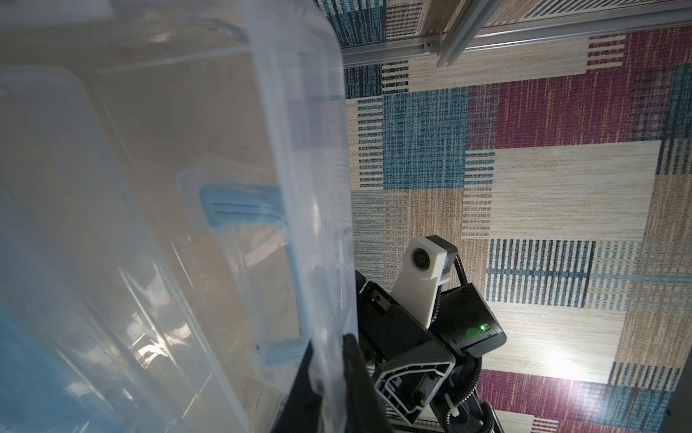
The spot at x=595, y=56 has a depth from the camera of 19 in.
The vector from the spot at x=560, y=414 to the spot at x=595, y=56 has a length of 33 in.
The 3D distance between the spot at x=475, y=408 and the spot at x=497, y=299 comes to 15 in.
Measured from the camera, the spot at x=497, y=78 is 21 in away.
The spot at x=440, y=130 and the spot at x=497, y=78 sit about 6 in from each other.
